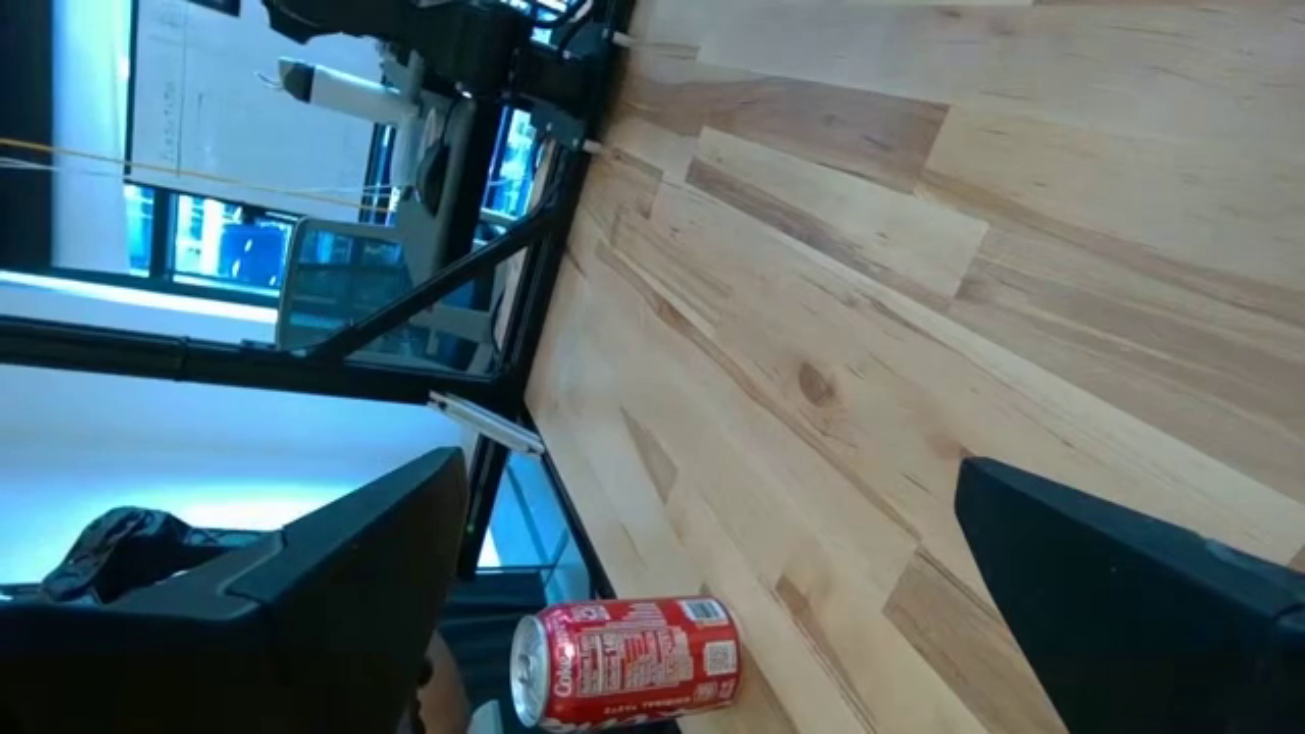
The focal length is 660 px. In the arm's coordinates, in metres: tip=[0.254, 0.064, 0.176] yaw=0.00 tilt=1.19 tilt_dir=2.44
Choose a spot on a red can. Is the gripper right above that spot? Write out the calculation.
Red can: at (622, 663)
Spot straight below the gripper: (1265, 515)
Gap right in the image: about -0.252 m
Gap up in the image: about -0.066 m
Image right, in the arm's axes = (cos(yaw), sin(yaw)) = (cos(0.00), sin(0.00)) = (1.000, 0.000)
Image up, in the arm's axes = (-sin(yaw), cos(yaw)) = (0.000, 1.000)
Move = gap right * image right + gap up * image up = -0.252 * (1.000, 0.000) + (-0.066) * (0.000, 1.000) = (-0.252, -0.066) m
Target = tip + move = (0.254, 0.064) + (-0.252, -0.066) = (0.002, -0.002) m
Length of the move = sqrt((-0.252)^2 + (-0.066)^2) = 0.260 m
Lined up (within 0.02 m)? 0.260 >= 0.02, so no
